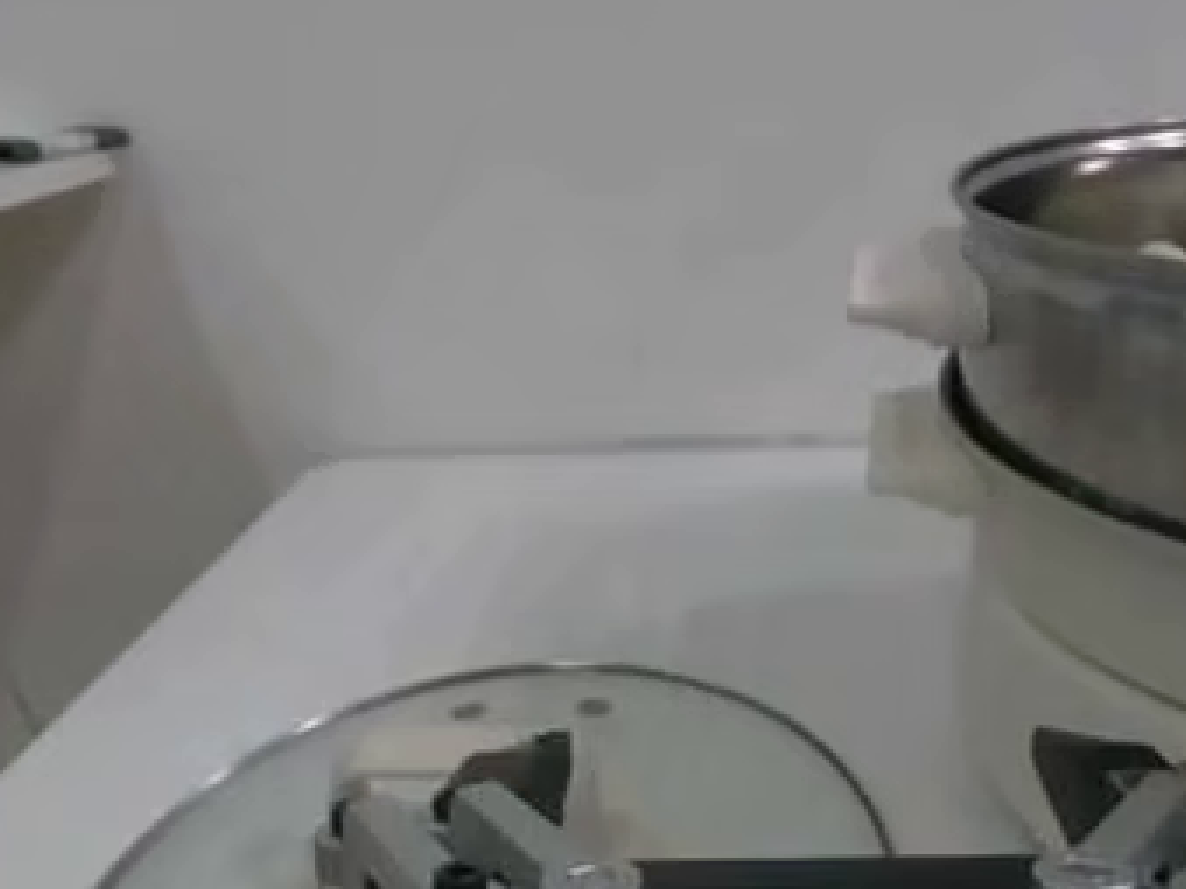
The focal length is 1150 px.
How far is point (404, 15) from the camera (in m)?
0.665
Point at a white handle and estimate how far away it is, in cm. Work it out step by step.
Pixel: (918, 288)
Endpoints: (851, 287), (984, 287)
Size in the image = 984 - 851 = 133 px
Actual size ≈ 4.3 cm
Distance = focal length · actual size / size in the image = 1150 · 4.3 / 133 = 37.2 cm
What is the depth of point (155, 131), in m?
0.701
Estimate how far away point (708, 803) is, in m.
0.435
